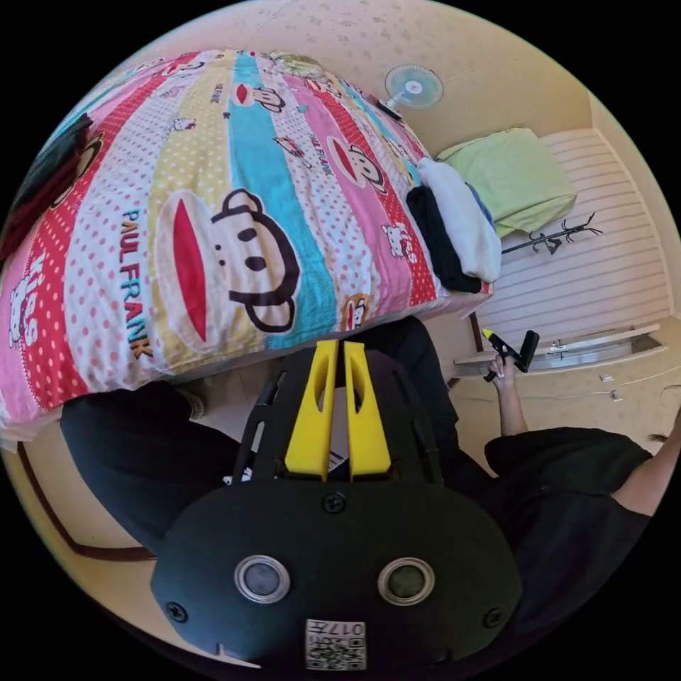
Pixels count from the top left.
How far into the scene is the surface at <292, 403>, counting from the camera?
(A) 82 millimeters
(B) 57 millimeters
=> (A) 82 millimeters
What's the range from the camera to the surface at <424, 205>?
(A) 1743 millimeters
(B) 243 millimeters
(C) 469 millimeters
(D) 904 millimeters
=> (C) 469 millimeters
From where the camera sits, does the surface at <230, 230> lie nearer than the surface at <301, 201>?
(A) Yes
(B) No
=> (A) Yes
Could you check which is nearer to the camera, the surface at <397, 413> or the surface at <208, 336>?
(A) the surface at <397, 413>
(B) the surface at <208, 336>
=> (A) the surface at <397, 413>
